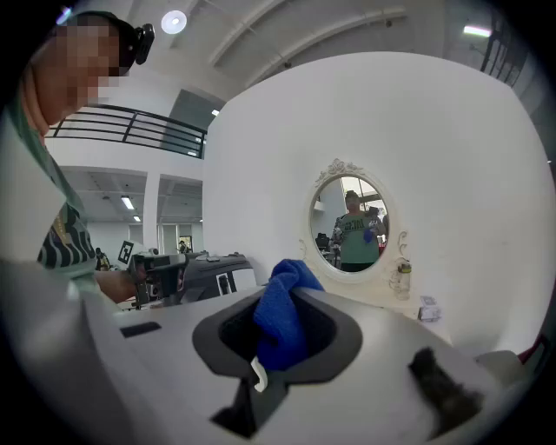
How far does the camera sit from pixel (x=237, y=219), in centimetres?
Maybe 139.4 centimetres.

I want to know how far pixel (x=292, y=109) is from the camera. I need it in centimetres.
93.8 centimetres, roughly.

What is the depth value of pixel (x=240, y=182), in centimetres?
137.4 centimetres.

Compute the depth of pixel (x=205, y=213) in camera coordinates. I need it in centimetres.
205.0 centimetres from the camera.

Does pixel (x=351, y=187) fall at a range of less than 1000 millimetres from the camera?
yes

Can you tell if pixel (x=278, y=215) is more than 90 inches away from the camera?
no

